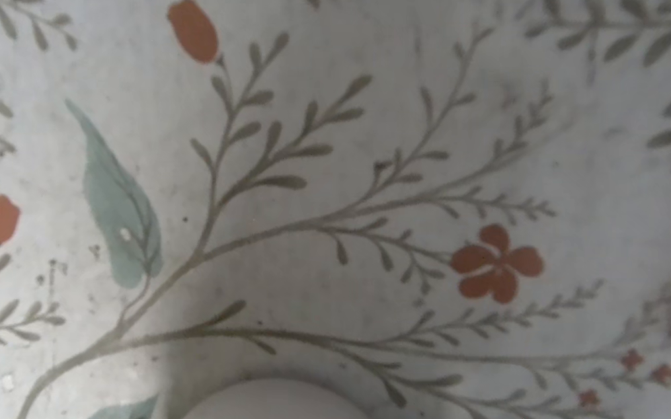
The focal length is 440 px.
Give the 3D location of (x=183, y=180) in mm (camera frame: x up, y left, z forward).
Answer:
(5, 27, 78)

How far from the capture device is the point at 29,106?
7.4 cm

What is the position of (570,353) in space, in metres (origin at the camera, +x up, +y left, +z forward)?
(-0.026, -0.044, 0.087)

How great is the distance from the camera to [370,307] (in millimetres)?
84

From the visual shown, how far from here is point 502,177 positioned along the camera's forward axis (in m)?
0.08

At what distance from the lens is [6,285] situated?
0.08 metres

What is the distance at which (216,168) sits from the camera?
0.08 m

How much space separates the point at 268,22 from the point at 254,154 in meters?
0.02

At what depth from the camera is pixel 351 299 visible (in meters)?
0.08

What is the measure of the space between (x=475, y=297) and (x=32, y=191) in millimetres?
84

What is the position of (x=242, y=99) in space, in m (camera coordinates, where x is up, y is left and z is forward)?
(0.017, 0.016, 0.075)

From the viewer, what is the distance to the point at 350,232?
8.1cm

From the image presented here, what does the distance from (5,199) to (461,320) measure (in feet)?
0.29

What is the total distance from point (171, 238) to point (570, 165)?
7.0 cm

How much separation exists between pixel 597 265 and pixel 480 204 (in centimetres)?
2.4

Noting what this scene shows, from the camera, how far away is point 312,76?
0.244ft

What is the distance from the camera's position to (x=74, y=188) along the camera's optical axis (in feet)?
0.26
